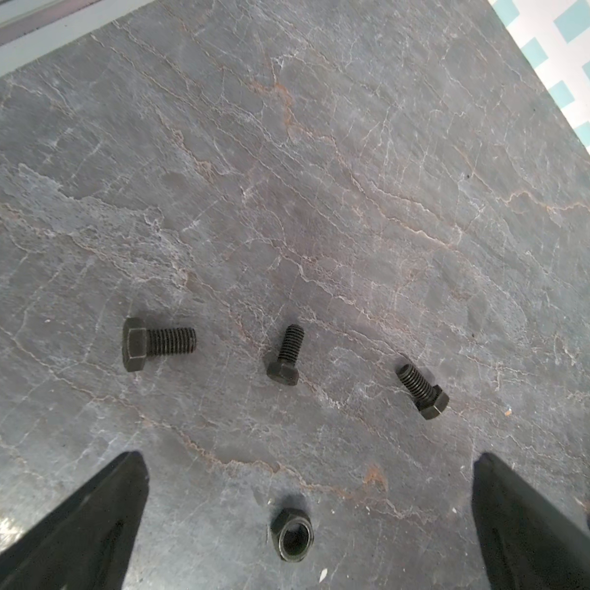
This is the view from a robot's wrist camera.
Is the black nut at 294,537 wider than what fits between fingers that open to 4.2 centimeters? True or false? false
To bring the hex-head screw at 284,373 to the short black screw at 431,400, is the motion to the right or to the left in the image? right
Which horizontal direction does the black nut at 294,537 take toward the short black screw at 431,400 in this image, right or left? right
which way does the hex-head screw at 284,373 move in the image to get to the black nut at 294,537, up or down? down
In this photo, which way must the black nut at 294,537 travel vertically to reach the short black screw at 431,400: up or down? up
